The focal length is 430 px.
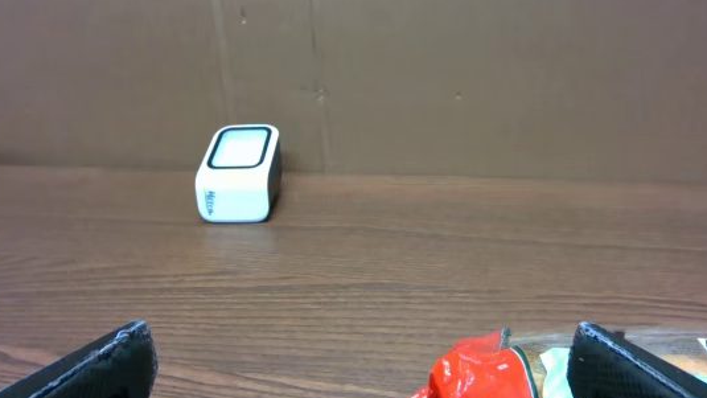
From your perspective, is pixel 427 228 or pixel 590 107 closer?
pixel 427 228

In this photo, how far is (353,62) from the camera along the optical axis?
22.96 inches

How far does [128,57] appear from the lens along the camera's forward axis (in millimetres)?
648

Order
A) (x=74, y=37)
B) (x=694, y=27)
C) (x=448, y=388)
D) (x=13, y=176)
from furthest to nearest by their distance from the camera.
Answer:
(x=13, y=176)
(x=74, y=37)
(x=694, y=27)
(x=448, y=388)

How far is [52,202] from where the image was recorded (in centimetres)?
61.7

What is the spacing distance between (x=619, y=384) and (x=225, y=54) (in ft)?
2.077

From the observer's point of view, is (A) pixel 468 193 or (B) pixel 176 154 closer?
(A) pixel 468 193

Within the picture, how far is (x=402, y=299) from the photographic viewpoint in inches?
15.40

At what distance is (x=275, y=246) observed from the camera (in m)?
0.483

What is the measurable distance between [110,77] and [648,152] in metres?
0.791

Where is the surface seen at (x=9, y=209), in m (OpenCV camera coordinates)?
(-0.484, 0.015, 0.606)

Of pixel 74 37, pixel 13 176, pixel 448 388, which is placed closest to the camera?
pixel 448 388

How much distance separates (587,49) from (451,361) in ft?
1.483

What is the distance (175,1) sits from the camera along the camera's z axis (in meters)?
0.595

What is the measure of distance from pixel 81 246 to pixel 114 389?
1.644 feet

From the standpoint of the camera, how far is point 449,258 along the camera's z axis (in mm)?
444

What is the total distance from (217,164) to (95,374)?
48.6 cm

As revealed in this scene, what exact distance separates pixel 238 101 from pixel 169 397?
0.443 m

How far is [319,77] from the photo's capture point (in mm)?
602

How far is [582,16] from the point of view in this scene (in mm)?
504

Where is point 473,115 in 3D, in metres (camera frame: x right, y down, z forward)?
(0.165, -0.114, 0.582)

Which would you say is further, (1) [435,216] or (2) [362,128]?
(2) [362,128]

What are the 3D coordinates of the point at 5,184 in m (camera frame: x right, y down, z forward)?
(-0.556, -0.024, 0.688)
